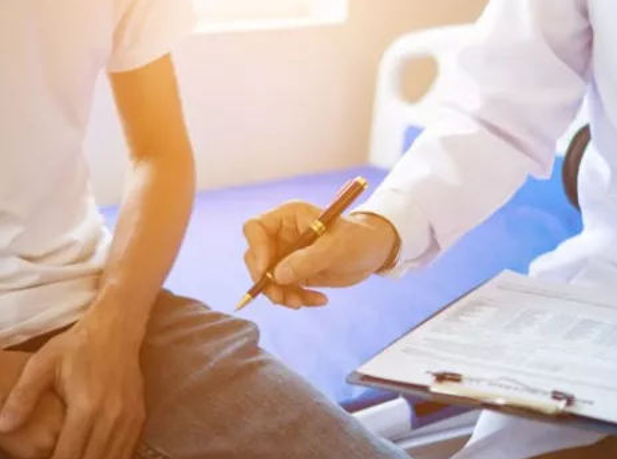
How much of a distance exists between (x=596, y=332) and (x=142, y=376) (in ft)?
1.28

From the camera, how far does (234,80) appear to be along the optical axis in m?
1.82

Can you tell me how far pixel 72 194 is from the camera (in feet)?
3.21

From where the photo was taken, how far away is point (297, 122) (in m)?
1.92

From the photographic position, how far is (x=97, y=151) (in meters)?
1.70

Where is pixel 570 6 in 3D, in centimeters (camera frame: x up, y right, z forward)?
(22, 25, 103)

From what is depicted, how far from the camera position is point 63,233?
0.96m

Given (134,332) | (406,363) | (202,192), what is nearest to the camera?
(406,363)

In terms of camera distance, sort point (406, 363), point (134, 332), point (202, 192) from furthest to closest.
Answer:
1. point (202, 192)
2. point (134, 332)
3. point (406, 363)

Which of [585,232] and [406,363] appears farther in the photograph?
[585,232]

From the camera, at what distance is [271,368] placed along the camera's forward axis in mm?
969

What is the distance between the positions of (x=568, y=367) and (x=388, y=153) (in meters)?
1.19

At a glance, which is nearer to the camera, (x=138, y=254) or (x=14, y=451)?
(x=14, y=451)

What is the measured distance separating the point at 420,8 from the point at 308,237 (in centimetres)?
121

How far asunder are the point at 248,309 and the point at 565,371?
652mm

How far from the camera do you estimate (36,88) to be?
3.01 ft

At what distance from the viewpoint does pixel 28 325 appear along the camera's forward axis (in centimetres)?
90

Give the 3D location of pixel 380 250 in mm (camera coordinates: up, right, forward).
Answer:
(-19, 65, 946)

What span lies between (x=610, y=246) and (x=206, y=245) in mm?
676

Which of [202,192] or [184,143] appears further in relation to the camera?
[202,192]

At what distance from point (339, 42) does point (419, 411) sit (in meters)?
0.96

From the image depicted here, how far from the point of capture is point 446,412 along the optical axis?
3.82 ft

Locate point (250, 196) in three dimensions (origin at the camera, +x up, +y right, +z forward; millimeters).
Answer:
(57, -98, 1772)
